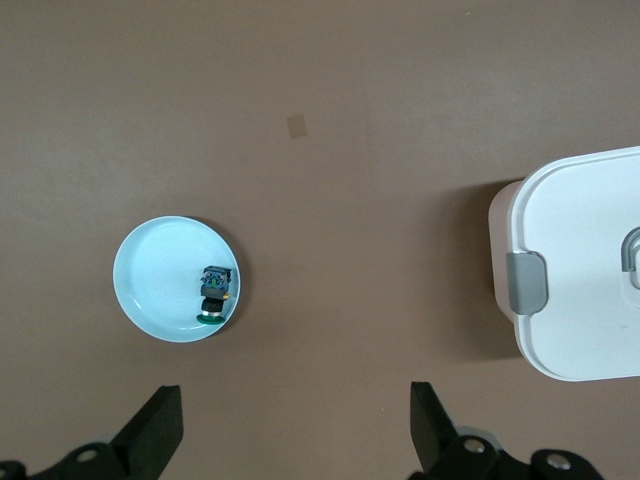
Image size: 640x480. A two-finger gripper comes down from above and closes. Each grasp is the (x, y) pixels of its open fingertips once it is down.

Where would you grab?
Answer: [[194, 287], [236, 327]]

